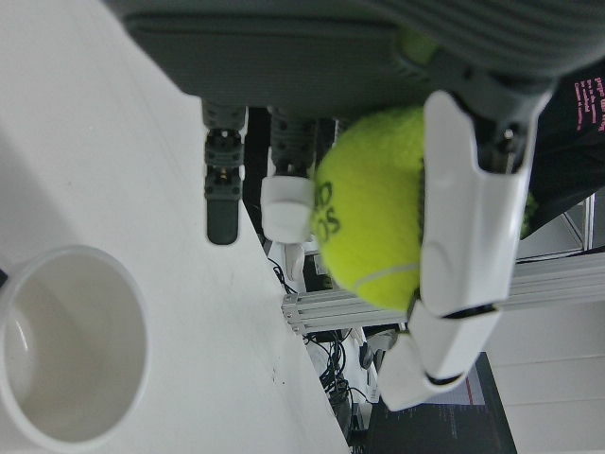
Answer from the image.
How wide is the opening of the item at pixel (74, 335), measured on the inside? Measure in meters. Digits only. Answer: 0.086
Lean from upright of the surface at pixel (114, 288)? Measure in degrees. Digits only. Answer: 17
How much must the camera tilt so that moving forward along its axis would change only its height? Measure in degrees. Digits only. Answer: 73
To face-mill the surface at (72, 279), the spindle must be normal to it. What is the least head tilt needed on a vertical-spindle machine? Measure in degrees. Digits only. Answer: 74
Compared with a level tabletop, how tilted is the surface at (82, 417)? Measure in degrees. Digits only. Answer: 80
